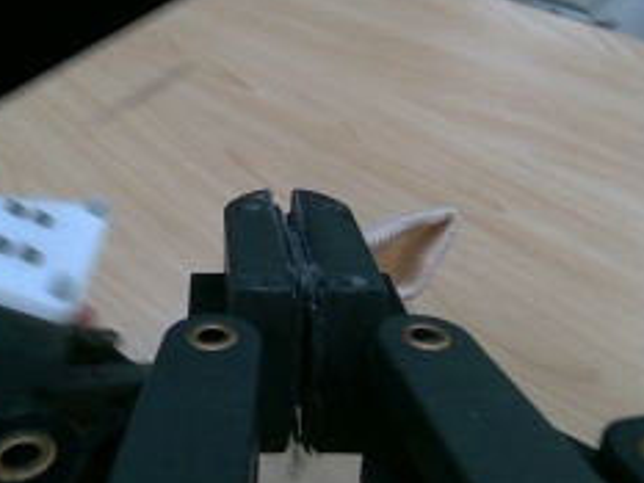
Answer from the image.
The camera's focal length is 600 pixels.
> camera to point (490, 316) distance pls
284 mm
> Between point (357, 465) and point (490, 316), what's the distance?
92 mm
> Of point (357, 465) and point (344, 189), which is a longer way from the camera?
point (344, 189)
> Pick the nearer of point (393, 103) and point (308, 343).
point (308, 343)
